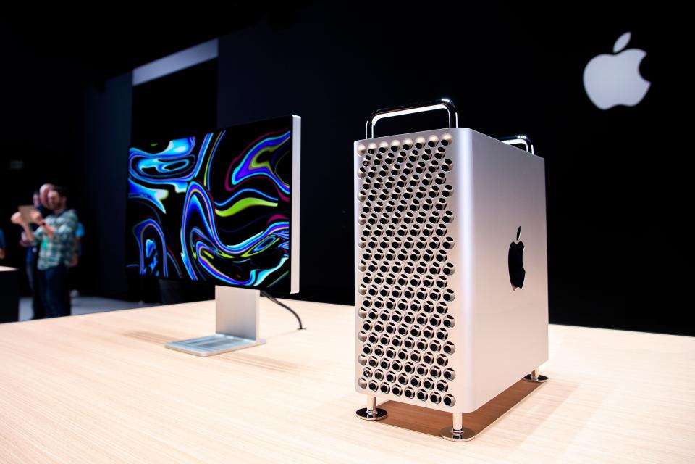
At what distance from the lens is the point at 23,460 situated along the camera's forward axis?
547 millimetres

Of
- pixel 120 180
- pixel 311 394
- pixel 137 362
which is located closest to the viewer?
pixel 311 394

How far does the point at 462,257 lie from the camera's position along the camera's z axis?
559 millimetres

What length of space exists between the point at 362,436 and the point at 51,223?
383cm

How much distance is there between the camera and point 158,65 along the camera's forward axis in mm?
5051

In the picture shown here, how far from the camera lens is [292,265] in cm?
98

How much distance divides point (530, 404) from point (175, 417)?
1.69ft

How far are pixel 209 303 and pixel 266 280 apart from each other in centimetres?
86

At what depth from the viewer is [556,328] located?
136cm

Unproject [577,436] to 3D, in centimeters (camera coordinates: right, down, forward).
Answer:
(29, 25, 59)

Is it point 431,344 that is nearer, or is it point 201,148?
point 431,344

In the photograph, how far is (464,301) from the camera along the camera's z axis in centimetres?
56

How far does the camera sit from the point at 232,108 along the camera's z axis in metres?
3.92

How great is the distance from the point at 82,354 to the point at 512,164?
948 mm

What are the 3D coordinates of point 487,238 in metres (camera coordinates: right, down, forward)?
(0.18, 0.01, 0.61)

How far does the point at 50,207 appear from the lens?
12.3 ft

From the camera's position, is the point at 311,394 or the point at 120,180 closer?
the point at 311,394

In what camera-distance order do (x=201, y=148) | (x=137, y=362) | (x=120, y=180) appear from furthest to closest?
(x=120, y=180) → (x=201, y=148) → (x=137, y=362)

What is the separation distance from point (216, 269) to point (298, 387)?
415 millimetres

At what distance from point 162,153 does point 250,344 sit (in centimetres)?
55

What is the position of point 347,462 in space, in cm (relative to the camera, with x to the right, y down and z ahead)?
(0, 25, 53)

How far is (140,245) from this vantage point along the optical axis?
4.26 ft

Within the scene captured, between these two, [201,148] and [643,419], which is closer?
[643,419]
